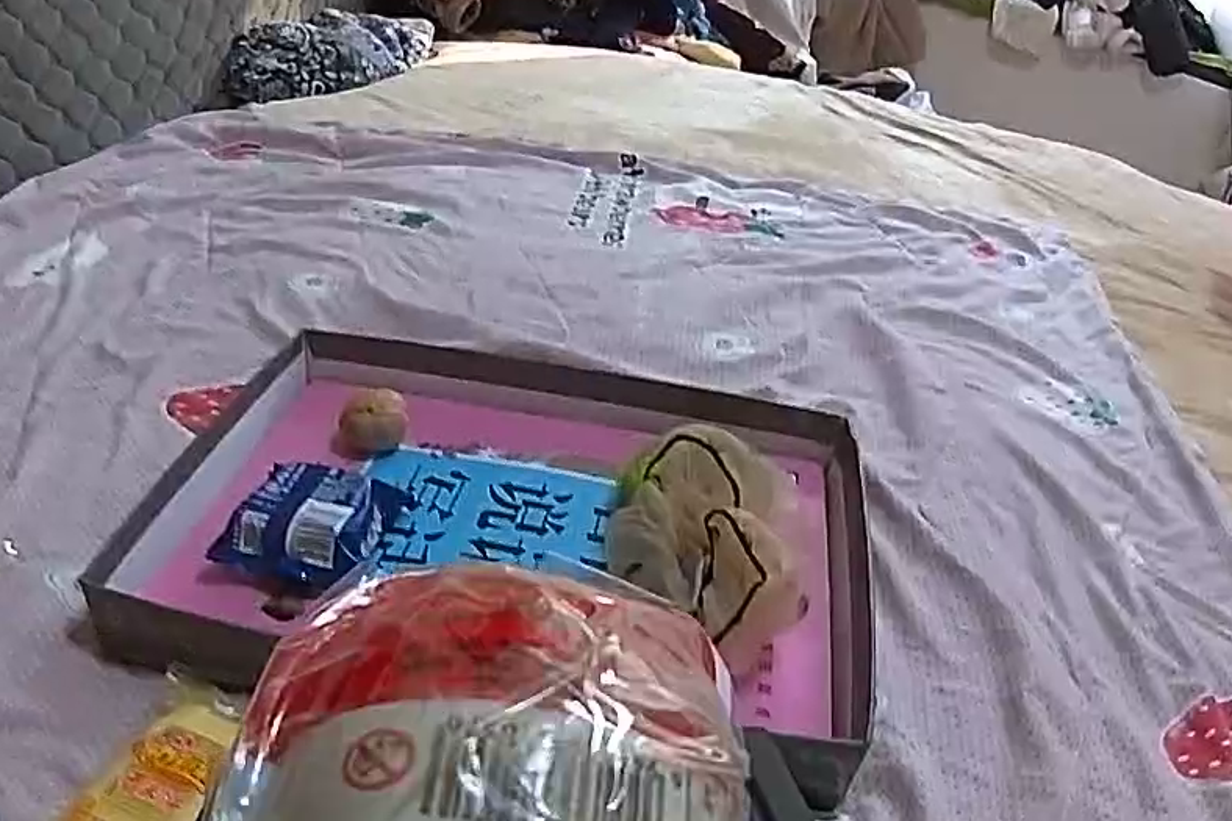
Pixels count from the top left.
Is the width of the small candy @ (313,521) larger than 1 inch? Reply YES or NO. YES
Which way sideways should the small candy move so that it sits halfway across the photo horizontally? right
